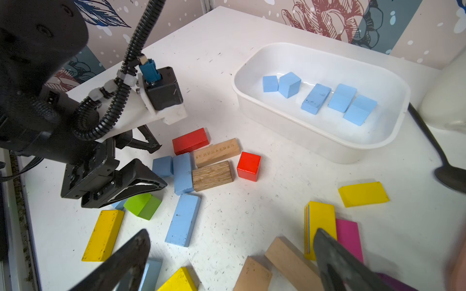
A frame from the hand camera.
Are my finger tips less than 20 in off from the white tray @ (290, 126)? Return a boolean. True
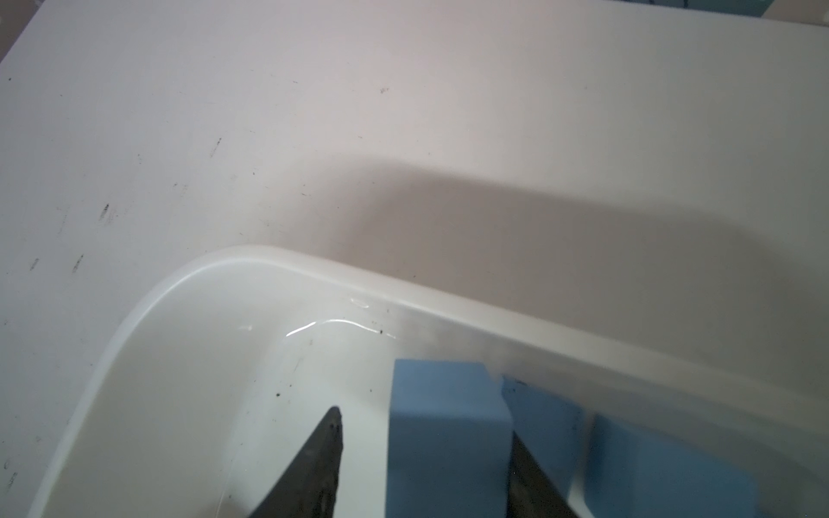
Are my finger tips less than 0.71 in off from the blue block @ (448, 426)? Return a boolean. False
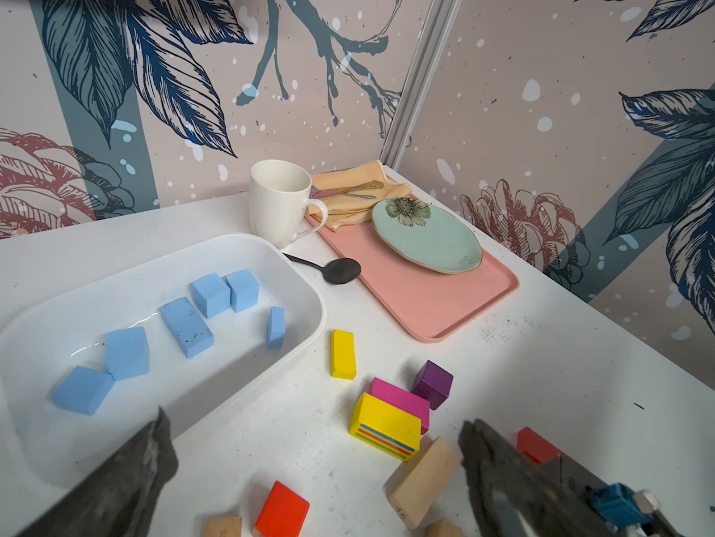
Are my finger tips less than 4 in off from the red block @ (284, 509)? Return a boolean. False
